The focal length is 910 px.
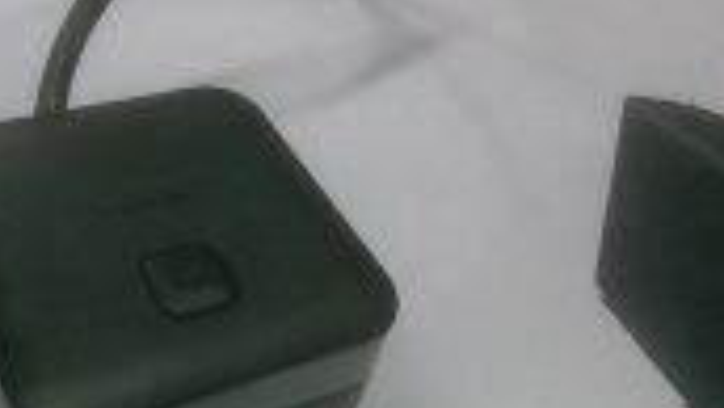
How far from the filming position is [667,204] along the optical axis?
0.098m

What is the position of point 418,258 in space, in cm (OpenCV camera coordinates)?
(1.2, 1.3, 23.0)

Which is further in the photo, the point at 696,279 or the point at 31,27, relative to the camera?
the point at 31,27

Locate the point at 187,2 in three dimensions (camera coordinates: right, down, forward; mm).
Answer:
(-55, -64, 283)

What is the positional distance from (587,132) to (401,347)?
0.354 ft

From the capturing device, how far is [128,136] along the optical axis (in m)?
0.148

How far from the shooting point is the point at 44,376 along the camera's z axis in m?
0.114

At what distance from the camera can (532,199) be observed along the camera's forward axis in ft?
0.841

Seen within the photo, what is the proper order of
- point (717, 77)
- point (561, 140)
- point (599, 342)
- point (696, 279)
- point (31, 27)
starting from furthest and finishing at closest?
point (717, 77) → point (561, 140) → point (31, 27) → point (599, 342) → point (696, 279)

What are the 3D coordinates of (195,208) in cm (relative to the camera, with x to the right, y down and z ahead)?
(-2.6, 0.1, 14.1)

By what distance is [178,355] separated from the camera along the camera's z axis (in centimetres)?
12.2

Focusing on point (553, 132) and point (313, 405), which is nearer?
point (313, 405)

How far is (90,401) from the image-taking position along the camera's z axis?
11.4 cm

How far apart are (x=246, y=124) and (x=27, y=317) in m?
0.055

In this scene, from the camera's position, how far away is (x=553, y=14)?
332 mm

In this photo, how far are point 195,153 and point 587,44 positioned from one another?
205 millimetres

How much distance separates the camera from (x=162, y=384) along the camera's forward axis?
11.9 centimetres

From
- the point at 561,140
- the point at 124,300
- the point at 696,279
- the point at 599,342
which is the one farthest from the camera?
the point at 561,140

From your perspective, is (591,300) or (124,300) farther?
(591,300)

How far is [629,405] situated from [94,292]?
133mm

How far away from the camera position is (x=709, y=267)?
92 millimetres

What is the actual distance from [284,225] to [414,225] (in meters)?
0.098
